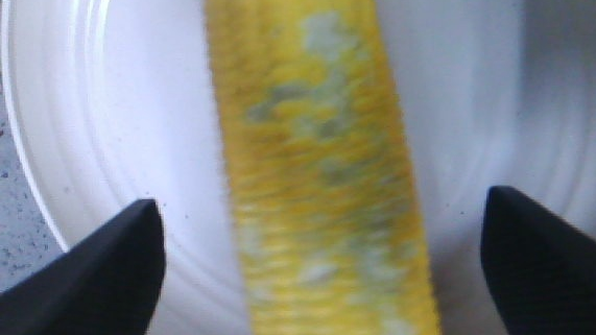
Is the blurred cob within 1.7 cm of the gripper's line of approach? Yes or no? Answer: No.
